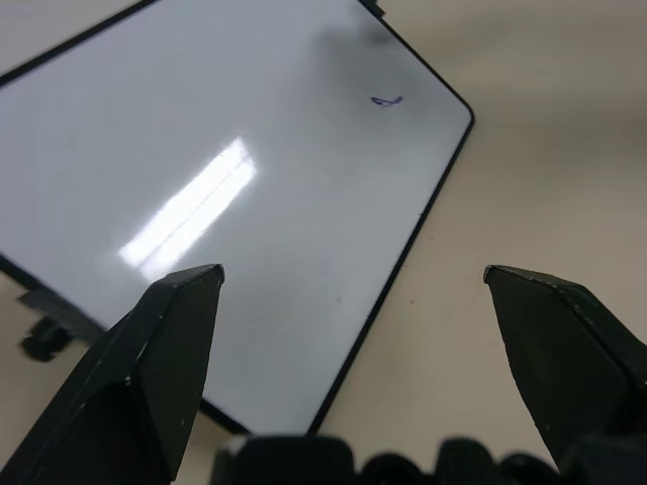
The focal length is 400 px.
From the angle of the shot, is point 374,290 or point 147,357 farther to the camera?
point 374,290

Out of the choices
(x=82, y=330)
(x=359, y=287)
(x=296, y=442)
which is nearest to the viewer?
(x=296, y=442)

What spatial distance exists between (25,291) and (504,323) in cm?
16.4

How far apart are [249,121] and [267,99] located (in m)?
0.020

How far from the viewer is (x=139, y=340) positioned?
6.3 cm

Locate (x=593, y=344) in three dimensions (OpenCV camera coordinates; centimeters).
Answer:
(4.5, 1.7, 6.5)

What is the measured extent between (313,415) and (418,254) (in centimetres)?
10.7

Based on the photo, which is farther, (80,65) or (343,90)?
(343,90)

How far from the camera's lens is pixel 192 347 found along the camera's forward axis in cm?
8.0

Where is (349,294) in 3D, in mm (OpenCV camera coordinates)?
(13, 26, 204)

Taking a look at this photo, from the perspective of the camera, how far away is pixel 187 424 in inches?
3.03

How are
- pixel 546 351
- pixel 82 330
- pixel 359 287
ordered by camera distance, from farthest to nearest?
pixel 359 287
pixel 82 330
pixel 546 351

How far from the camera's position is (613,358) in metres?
0.062

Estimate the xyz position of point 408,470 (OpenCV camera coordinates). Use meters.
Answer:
(0.013, 0.033, 0.058)

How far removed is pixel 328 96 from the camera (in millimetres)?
244

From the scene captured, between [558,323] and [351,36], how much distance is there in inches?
10.05

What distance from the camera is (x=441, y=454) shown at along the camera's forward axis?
0.059 meters

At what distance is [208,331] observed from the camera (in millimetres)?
94

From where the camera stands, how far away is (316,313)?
19.0 centimetres

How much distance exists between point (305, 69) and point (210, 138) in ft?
0.276

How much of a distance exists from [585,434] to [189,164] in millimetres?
180

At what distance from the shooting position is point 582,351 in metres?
0.068

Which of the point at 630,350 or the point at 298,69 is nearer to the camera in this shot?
the point at 630,350
